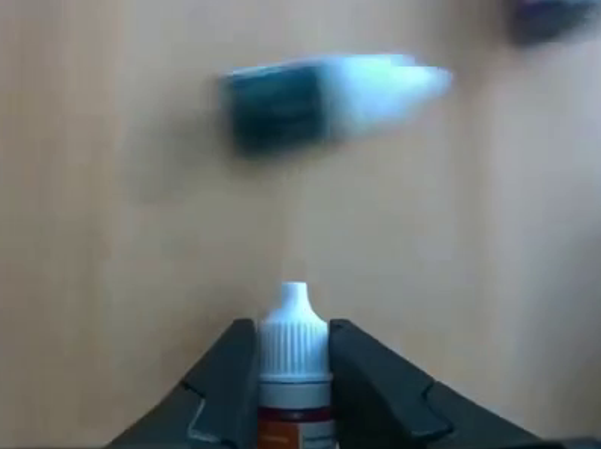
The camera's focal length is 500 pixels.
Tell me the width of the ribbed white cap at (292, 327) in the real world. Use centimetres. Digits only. 1.4
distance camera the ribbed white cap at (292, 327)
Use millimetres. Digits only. 97
